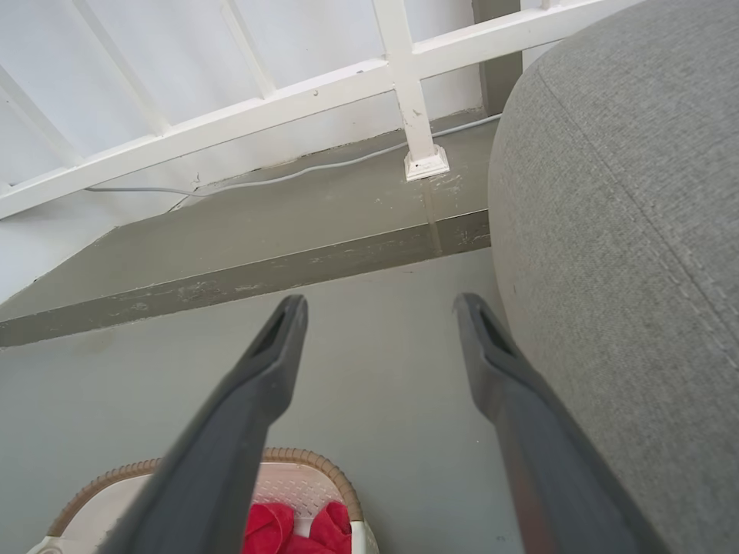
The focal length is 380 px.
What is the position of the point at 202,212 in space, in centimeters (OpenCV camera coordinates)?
(-34.8, -13.4, 78.6)

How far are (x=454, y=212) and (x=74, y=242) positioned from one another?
844 mm

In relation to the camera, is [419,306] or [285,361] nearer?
[285,361]

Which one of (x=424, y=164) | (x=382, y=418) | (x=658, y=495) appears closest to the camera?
(x=658, y=495)

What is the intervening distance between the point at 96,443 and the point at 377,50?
2.704ft

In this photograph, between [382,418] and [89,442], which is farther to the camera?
[89,442]

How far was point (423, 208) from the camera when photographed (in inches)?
22.36

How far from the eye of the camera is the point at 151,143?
23.61 inches

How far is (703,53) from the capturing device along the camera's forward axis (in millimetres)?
160

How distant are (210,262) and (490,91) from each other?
59.4 cm

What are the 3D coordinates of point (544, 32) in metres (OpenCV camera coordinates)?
(0.228, -0.317, 0.481)

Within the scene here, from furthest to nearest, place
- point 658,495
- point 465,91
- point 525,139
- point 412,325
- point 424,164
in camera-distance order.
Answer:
point 465,91
point 424,164
point 412,325
point 525,139
point 658,495

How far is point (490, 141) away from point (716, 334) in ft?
1.94

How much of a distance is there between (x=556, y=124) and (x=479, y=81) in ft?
2.03

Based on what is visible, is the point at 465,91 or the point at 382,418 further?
the point at 465,91

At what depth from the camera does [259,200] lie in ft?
2.43

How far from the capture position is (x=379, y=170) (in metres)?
0.68

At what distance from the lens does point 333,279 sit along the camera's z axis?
24.61 inches

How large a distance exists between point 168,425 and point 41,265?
0.57 m

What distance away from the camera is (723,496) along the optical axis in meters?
0.09

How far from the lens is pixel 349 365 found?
1.666 feet

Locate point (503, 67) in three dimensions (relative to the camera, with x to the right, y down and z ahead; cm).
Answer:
(24.0, -37.6, 66.9)

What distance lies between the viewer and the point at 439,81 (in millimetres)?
742
